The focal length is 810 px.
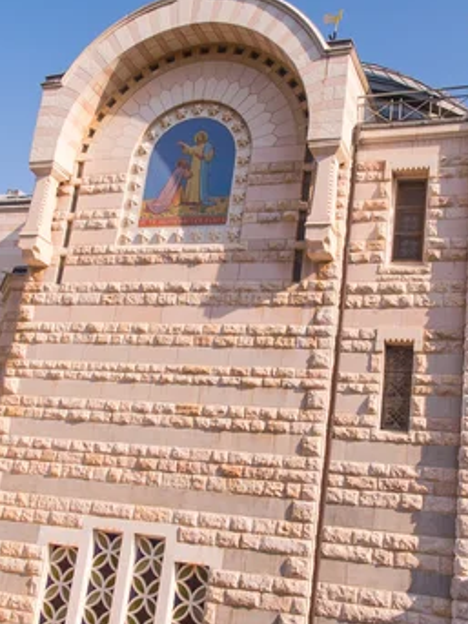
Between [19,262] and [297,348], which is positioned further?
[19,262]

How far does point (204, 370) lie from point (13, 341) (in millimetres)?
3784

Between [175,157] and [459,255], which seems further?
[175,157]

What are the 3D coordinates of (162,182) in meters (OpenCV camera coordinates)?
(-1.26, -2.29, 14.45)

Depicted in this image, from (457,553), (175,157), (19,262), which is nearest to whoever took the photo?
(457,553)

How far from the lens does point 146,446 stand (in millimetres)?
12659

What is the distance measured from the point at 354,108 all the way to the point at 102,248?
4.91m

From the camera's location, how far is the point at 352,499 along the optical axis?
11.3m

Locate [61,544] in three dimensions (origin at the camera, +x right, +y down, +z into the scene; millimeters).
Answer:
(-2701, 3644, 12722)

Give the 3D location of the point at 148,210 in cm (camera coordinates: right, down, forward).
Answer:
(-151, -180, 1439)

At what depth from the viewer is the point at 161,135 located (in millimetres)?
14796

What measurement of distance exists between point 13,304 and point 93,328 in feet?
9.95

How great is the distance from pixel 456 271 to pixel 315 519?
4.17m

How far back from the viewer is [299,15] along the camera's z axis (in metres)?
13.5

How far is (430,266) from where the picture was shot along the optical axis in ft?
39.7

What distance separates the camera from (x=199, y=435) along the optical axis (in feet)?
40.7

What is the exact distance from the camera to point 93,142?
15.2 metres

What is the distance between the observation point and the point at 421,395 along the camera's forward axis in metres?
11.5

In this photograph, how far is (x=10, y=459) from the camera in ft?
44.4

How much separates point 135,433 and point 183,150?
5.11 metres

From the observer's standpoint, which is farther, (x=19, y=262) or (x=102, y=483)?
(x=19, y=262)

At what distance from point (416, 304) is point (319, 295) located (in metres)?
1.46

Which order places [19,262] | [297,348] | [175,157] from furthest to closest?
1. [19,262]
2. [175,157]
3. [297,348]
